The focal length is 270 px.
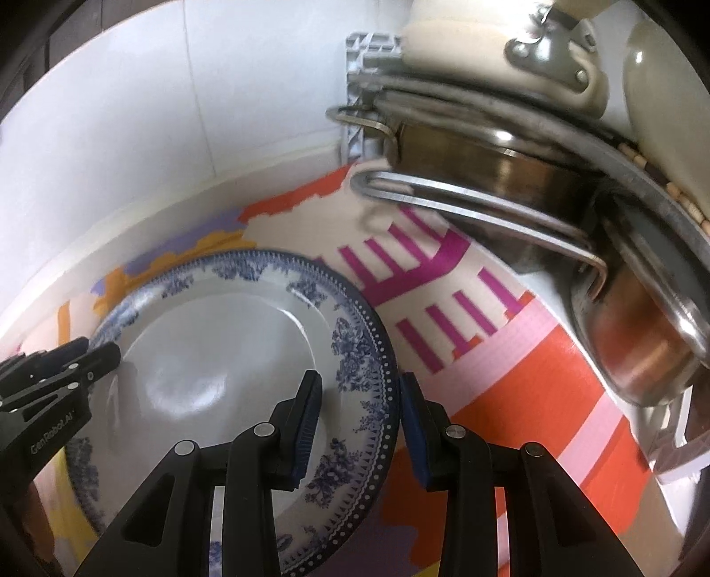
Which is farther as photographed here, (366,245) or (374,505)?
(366,245)

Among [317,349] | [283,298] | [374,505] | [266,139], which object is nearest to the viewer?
[374,505]

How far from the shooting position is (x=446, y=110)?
0.12 m

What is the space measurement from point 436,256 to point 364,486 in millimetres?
157

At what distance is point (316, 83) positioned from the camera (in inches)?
7.60

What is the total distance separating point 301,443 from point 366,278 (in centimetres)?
12.5

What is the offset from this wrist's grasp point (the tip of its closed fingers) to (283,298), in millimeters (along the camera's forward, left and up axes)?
(22, 44, 40)

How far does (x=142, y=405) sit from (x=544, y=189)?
25.8cm

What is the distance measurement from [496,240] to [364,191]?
0.09m

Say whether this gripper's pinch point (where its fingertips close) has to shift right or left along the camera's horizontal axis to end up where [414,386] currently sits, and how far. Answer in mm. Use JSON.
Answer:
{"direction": "right", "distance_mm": 20}

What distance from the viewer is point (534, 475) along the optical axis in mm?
51

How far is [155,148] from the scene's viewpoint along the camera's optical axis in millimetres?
159

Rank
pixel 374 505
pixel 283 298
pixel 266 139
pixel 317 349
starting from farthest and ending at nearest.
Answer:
pixel 266 139, pixel 283 298, pixel 317 349, pixel 374 505

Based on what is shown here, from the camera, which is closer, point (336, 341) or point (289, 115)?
point (336, 341)

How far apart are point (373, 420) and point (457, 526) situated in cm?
6.2

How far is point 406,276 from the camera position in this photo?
184 mm

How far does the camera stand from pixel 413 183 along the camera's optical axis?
0.14 m

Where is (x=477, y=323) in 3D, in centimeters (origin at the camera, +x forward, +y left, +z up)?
(15.9, -7.3, -1.1)

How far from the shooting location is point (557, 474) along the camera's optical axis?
4.9cm

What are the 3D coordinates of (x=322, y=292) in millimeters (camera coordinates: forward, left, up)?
(147, 20, 7)

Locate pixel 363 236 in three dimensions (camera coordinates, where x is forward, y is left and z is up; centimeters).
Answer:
(21.1, -0.4, 5.4)

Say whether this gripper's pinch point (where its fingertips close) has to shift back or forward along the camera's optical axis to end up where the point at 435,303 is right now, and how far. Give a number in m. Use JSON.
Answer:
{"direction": "forward", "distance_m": 0.040}

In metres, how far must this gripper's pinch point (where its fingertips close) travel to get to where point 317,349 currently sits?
0.03

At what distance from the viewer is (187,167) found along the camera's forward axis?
0.626ft

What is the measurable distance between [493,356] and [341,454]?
0.10 meters

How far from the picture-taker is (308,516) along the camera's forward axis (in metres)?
0.08

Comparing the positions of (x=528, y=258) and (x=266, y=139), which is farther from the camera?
(x=266, y=139)
